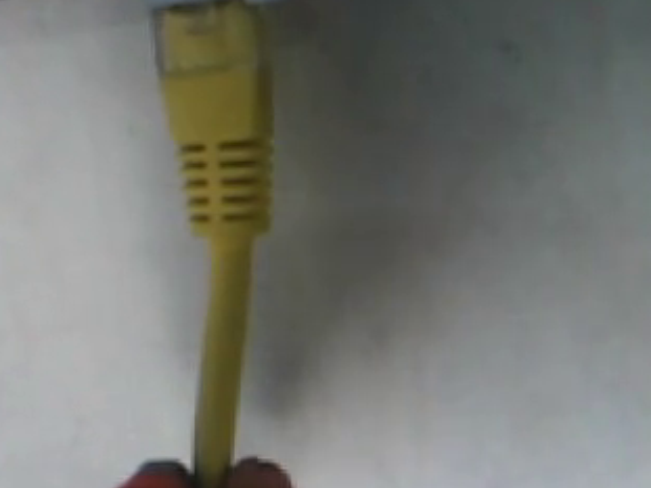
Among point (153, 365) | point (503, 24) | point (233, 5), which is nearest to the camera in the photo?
point (233, 5)

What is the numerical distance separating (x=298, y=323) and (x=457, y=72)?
0.038 m

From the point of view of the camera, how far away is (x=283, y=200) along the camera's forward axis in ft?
0.445

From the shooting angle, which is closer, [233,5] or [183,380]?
[233,5]

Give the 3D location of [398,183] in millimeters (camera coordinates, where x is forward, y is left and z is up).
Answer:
(132, -9, 8)

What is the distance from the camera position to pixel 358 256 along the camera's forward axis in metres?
0.135

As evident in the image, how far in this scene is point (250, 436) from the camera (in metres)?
0.144

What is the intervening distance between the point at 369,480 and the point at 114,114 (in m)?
0.061

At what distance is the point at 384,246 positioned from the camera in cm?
13.4

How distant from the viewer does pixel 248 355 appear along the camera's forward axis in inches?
5.54

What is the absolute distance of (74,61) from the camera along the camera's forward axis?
140mm

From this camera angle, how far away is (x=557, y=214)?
128mm

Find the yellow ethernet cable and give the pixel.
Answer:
(222, 162)

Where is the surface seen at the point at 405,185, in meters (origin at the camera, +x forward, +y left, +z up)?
(0.132, -0.010, 0.007)

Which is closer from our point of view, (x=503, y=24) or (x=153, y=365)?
(x=503, y=24)

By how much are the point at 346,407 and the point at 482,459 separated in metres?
0.019

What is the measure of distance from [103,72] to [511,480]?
0.076 meters

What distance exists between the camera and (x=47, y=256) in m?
0.147
